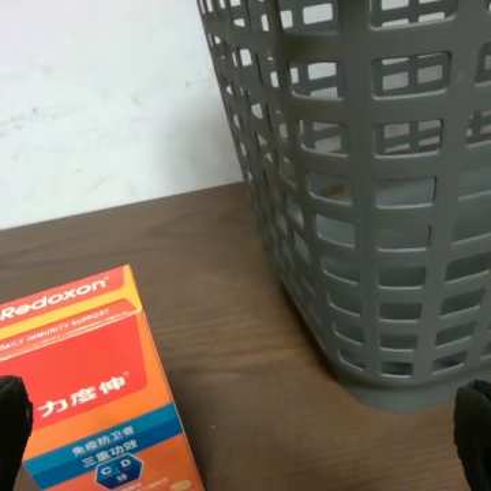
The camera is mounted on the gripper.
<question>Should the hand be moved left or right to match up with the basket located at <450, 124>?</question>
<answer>Right</answer>
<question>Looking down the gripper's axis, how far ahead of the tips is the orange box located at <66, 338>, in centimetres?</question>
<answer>6.4 cm</answer>
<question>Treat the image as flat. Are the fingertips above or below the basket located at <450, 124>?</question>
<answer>Below</answer>
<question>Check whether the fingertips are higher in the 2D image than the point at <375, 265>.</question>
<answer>No</answer>
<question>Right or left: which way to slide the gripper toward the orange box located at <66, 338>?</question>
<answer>Left</answer>
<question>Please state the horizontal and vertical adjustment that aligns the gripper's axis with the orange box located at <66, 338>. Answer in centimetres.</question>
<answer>Left: 6.6 cm, down: 3.3 cm</answer>
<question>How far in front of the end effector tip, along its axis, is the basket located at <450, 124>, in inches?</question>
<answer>3.6 in</answer>
